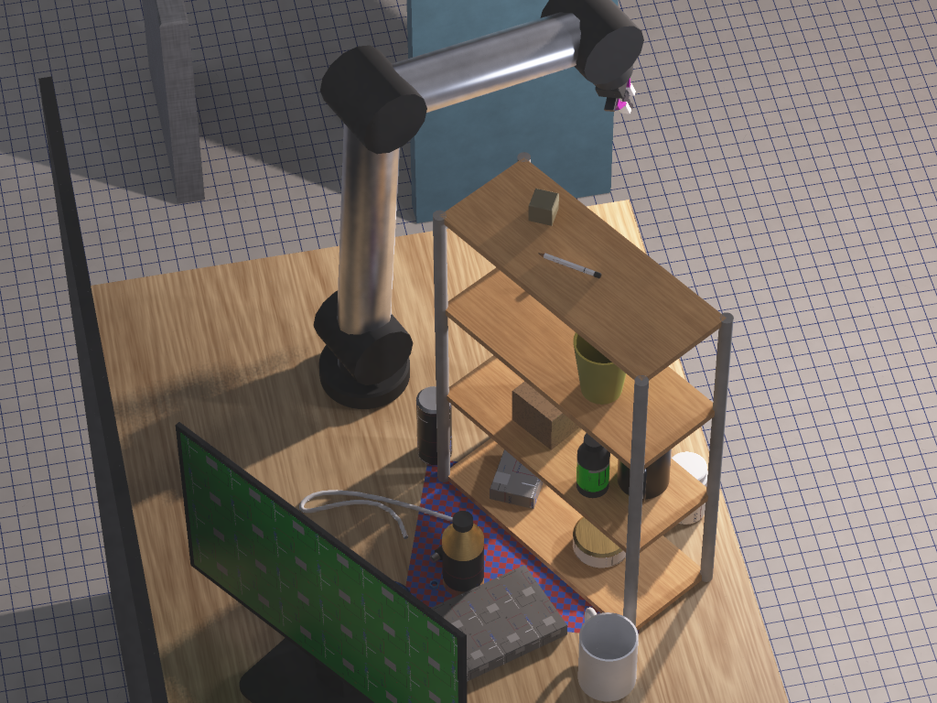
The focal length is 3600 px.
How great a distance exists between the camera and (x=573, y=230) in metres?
4.967

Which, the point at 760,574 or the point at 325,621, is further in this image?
the point at 760,574

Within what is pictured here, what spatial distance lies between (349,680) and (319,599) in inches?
6.30

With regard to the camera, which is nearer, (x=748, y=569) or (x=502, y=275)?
(x=502, y=275)

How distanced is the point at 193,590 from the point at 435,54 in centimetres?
87.2

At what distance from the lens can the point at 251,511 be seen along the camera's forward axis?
4995mm

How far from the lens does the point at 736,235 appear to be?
22.527 ft

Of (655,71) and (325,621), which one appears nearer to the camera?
(325,621)

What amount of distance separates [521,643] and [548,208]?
680 millimetres

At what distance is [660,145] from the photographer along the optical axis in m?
7.016

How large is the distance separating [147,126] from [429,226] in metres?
0.612

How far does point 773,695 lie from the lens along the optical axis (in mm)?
5194

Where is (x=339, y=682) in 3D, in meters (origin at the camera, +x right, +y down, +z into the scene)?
(-0.185, 0.474, 5.161)

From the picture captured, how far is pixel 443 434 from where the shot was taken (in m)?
5.350

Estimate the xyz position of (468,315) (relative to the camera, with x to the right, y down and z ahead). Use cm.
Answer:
(-0.1, -5.1, 512.5)

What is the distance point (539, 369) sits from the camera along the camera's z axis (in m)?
5.062

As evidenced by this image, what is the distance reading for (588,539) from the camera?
5.314 metres

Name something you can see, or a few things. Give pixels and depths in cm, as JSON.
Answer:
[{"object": "block", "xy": [543, 207], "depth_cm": 494.8}, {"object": "mug", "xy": [607, 655], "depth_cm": 523.4}]
